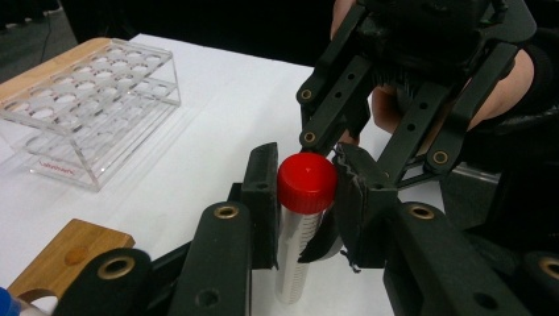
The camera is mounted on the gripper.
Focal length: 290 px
farther from camera (the surface at column 533, row 96 vs the surface at column 360, row 78) - The surface at column 533, row 96
greater camera distance (the surface at column 173, row 220, the surface at column 442, row 73) - The surface at column 173, row 220
the surface at column 480, row 202 distance from viewpoint - 44.7 in
the surface at column 517, row 33 range from camera - 4.3 in
the surface at column 33, row 233 distance to camera - 9.2 in
